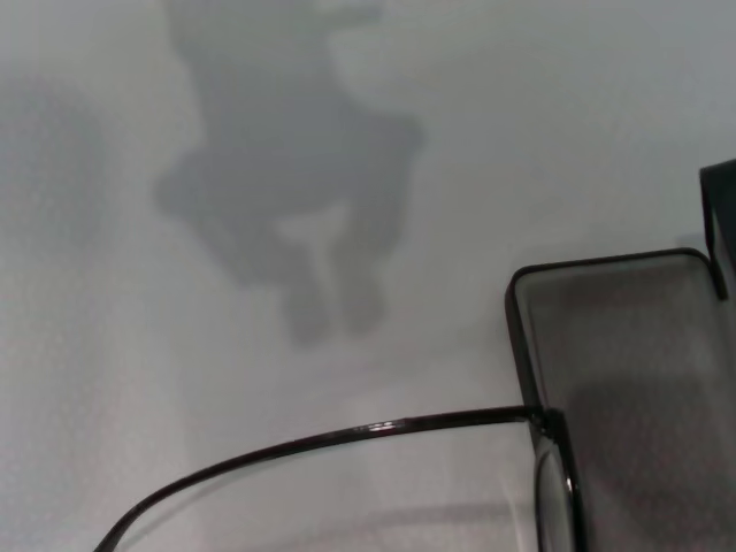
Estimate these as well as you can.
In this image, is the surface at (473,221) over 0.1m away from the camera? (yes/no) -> yes
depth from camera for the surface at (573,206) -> 23.3cm
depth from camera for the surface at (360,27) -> 25.1cm
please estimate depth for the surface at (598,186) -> 23.5cm
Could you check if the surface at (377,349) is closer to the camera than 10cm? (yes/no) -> no
